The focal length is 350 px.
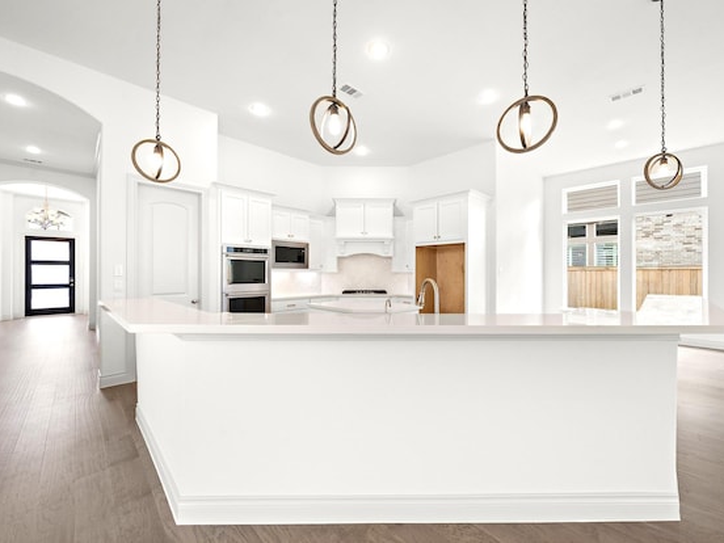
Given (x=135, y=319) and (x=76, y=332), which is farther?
(x=76, y=332)

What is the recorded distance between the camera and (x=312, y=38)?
3159mm

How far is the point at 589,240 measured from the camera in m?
6.58

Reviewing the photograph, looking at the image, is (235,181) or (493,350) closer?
(493,350)

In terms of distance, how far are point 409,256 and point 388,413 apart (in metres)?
4.49

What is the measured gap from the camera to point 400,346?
66.4 inches

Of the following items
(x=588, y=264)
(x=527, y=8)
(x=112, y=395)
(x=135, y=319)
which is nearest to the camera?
(x=135, y=319)

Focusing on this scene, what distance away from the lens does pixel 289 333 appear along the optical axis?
162 cm

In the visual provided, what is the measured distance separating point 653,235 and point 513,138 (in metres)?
3.31

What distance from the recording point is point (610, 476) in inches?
66.2

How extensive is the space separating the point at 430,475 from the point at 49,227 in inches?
451

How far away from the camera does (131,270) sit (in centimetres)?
386

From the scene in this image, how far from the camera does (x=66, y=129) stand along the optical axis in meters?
4.68

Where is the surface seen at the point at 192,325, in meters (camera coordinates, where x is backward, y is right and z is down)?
(-1.51, -0.72, 0.23)

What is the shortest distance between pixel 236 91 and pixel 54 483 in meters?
3.87

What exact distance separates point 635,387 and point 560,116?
403cm

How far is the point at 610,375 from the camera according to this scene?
5.46 feet

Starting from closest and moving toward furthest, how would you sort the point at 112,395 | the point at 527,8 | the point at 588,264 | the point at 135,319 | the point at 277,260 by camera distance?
1. the point at 135,319
2. the point at 527,8
3. the point at 112,395
4. the point at 277,260
5. the point at 588,264

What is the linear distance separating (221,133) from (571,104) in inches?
187

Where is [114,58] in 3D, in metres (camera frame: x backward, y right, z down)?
(-3.47, -2.40, -2.08)

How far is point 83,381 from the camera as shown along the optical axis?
3.95 m

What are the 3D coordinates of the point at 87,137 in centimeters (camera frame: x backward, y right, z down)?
(-495, -379, -186)
